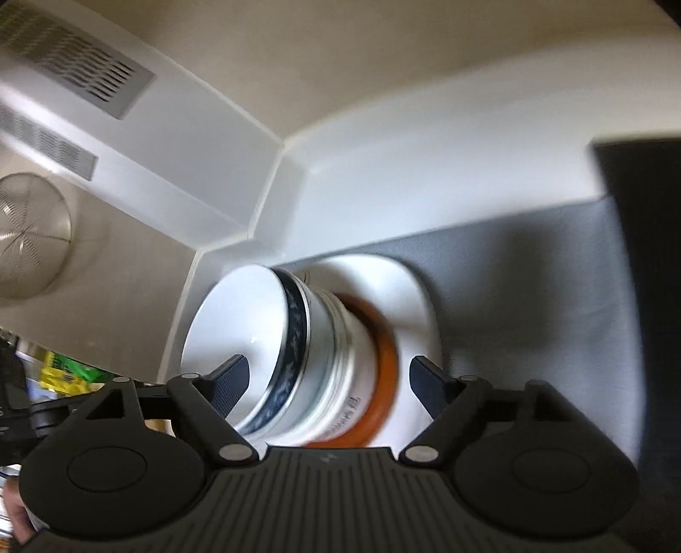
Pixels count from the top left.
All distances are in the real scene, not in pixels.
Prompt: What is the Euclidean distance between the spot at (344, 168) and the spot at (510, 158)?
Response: ~21.3cm

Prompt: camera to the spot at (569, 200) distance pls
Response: ~18.9cm

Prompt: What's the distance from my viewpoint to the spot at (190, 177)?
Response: ~31.9cm

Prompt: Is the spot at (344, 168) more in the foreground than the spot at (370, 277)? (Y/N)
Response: N

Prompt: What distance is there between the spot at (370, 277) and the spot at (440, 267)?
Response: ~5.7cm

